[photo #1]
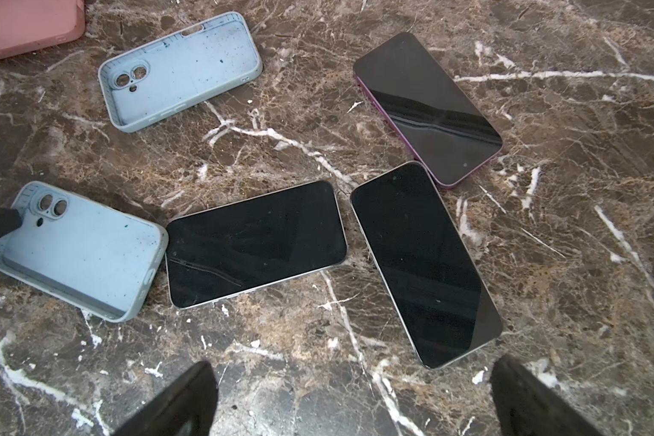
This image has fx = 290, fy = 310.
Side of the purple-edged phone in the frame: right.
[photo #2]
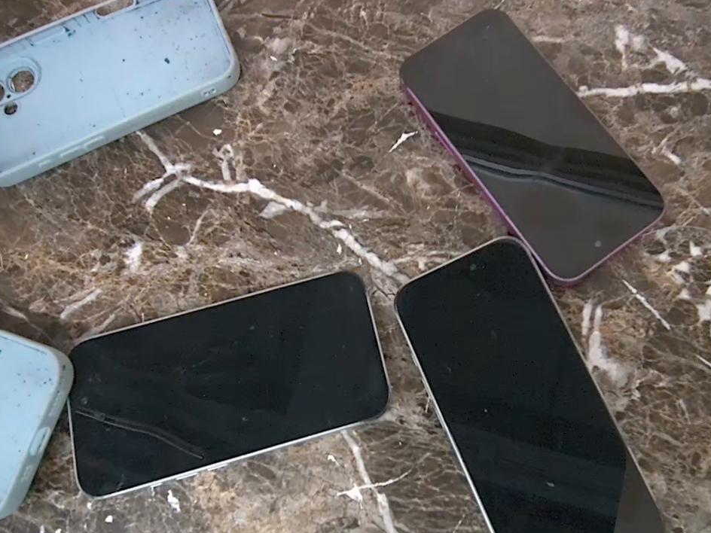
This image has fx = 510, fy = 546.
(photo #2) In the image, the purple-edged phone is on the right.
